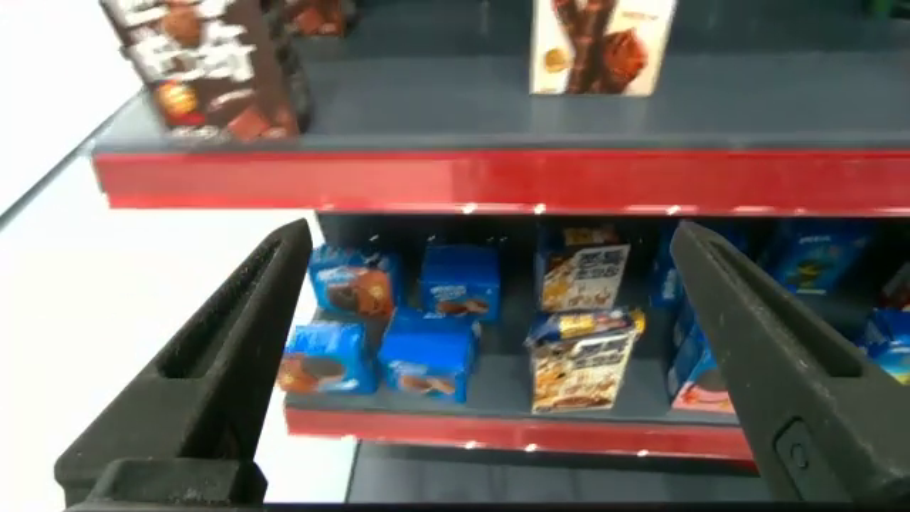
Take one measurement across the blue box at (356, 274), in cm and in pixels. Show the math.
Real size ≈ 9.3 cm
Edges: (351, 311), (360, 252)
Apparent size = √((360 − 351)² + (311 − 252)²) = 60 px
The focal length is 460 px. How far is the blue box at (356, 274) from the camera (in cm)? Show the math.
Distance = focal length × real size / apparent size = 460 × 9.3 / 60 = 71.3 cm
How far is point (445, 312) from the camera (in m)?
0.687
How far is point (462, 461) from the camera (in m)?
0.956
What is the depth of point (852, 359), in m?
0.080
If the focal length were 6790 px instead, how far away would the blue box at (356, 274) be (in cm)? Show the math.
Distance = focal length × real size / apparent size = 6790 × 9.3 / 60 = 1052.5 cm
